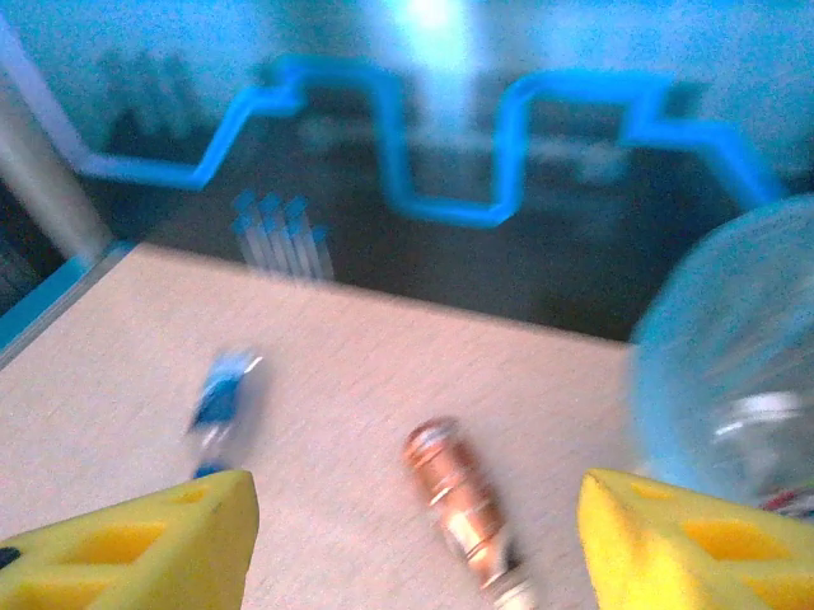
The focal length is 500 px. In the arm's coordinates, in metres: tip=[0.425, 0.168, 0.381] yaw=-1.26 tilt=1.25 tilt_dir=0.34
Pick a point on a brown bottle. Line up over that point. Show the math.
Brown bottle: at (462, 498)
Where the gripper would land: below the picture
Offset right in the picture ≈ 0.014 m
Offset up in the picture ≈ 0.139 m
Picture right, in the arm's axes = (cos(yaw), sin(yaw)) = (cos(-1.26), sin(-1.26)) = (0.306, -0.952)
Picture up, in the arm's axes = (-sin(yaw), cos(yaw)) = (0.952, 0.306)
Move = offset right · picture right + offset up · picture up = 0.014 · (0.306, -0.952) + 0.139 · (0.952, 0.306) = (0.137, 0.029) m
Target = tip + move = (0.425, 0.168) + (0.137, 0.029) = (0.562, 0.197) m
Distance to move = √(0.137² + 0.029²) = 0.140 m
Lined up before the move (within 0.02 m)? 0.140 ≥ 0.02, so no
